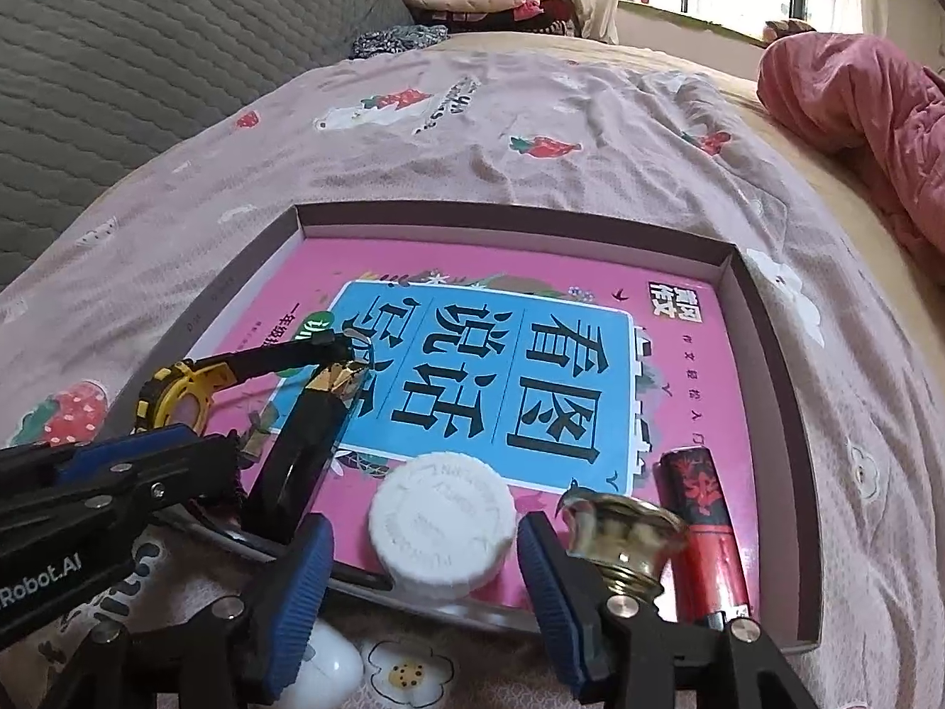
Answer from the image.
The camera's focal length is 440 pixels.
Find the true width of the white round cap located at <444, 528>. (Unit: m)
0.048 meters wide.
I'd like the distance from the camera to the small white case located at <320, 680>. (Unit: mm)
Somewhere near 127 millimeters.
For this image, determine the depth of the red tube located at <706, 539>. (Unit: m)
Estimated at 0.126 meters.
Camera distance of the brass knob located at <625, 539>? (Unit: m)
Close to 0.107 meters.
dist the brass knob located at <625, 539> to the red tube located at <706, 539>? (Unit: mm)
roughly 50 millimeters
